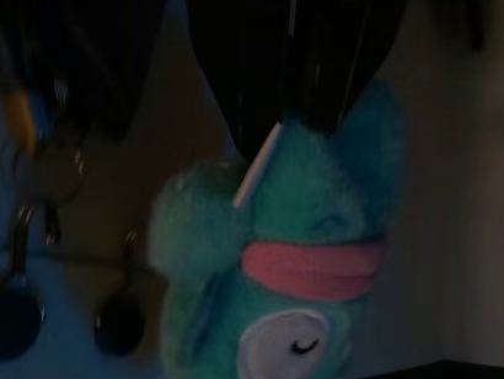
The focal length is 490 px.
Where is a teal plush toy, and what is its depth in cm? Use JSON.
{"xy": [269, 273], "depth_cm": 10.4}
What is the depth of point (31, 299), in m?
0.157
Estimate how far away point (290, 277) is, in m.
0.105
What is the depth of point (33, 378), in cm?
15.9
